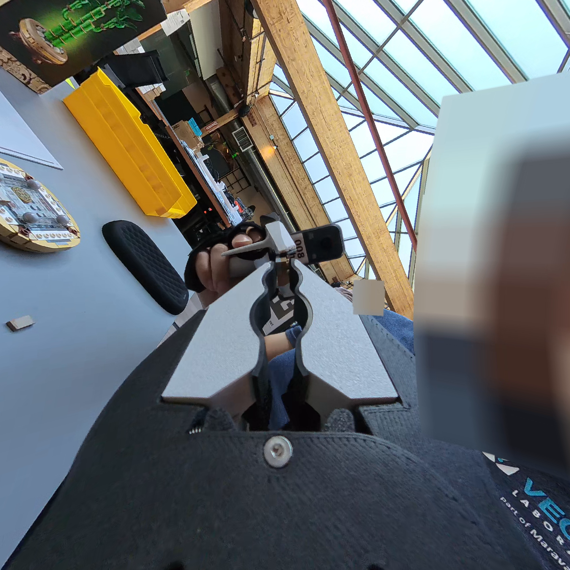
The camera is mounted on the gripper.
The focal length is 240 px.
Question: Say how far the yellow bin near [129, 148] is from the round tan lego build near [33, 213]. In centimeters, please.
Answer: About 40.7 cm.

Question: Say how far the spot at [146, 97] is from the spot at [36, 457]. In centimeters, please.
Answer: About 404.1 cm.

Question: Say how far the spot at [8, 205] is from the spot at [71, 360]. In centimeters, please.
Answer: About 14.8 cm.

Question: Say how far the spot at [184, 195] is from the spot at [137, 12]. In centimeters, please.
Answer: About 40.4 cm.

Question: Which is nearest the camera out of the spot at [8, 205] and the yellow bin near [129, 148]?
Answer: The spot at [8, 205].

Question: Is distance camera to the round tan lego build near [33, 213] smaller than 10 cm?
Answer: No.

